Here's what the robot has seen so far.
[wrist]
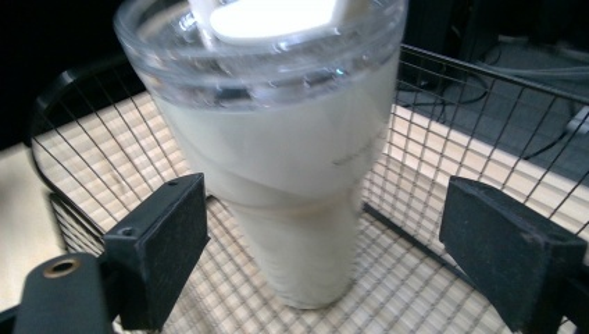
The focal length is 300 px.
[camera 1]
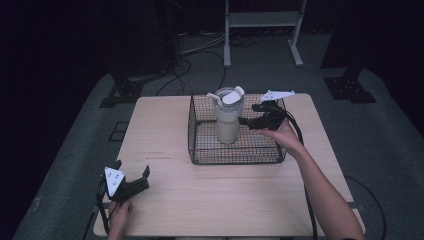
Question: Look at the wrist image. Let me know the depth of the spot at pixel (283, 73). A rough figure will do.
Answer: 81 millimetres

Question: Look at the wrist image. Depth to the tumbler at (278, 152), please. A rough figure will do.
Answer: 98 millimetres

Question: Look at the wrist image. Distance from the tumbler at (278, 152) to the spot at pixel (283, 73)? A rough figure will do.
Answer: 27 millimetres

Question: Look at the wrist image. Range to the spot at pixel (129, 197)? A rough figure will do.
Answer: 340 millimetres

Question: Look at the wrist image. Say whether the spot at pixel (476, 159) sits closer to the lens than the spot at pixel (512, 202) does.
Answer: no

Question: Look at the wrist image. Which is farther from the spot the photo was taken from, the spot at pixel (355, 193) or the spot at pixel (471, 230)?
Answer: the spot at pixel (355, 193)

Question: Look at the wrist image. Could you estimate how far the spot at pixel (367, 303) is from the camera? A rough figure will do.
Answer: 230 millimetres

